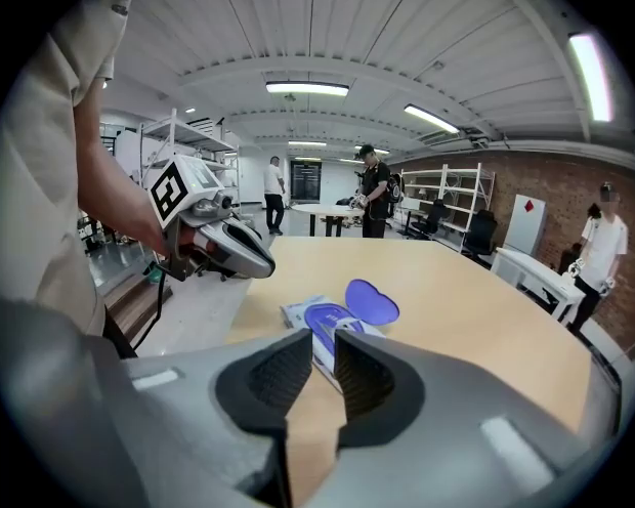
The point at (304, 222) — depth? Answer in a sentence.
From where the picture was taken, the point at (304, 222) is about 451.8 centimeters away.
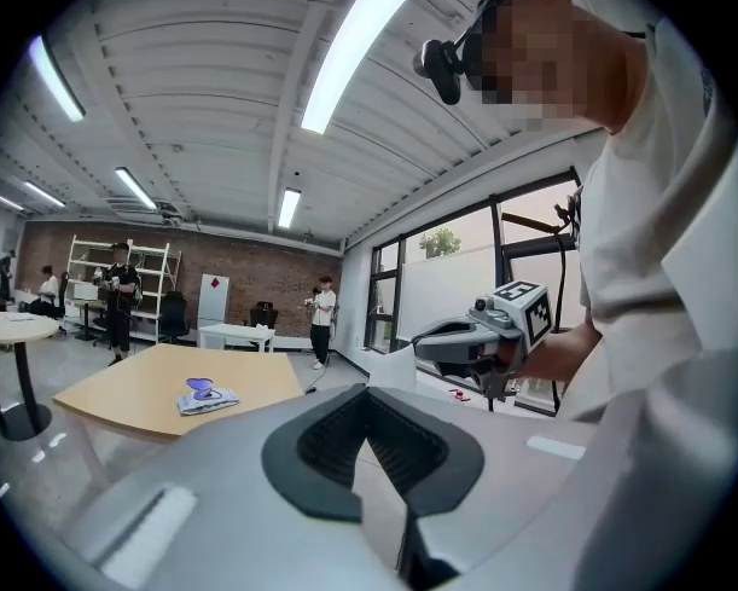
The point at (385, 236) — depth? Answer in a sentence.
From where the picture was taken, the point at (385, 236) is about 348.4 centimeters away.
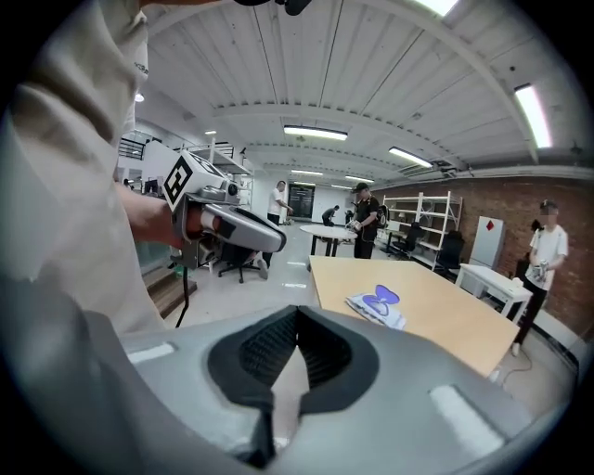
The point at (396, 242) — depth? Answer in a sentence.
From where the picture was taken, the point at (396, 242) is about 370.5 centimeters away.
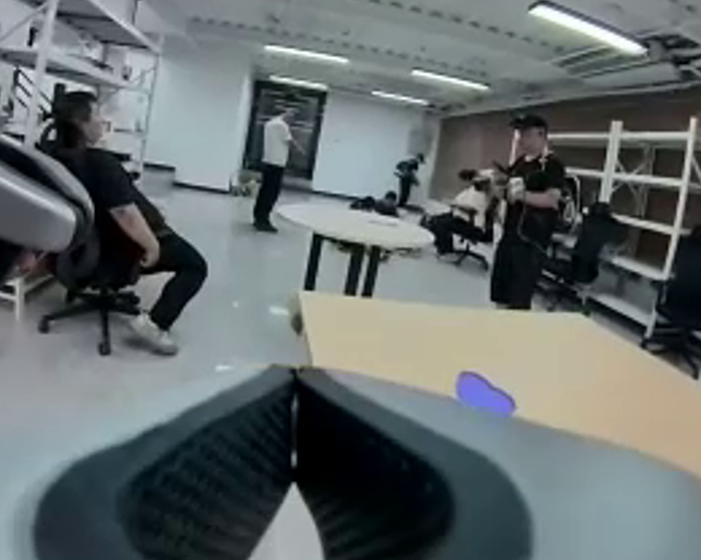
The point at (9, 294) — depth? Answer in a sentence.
From where the picture was taken, the point at (9, 294) is about 190.1 centimeters away.
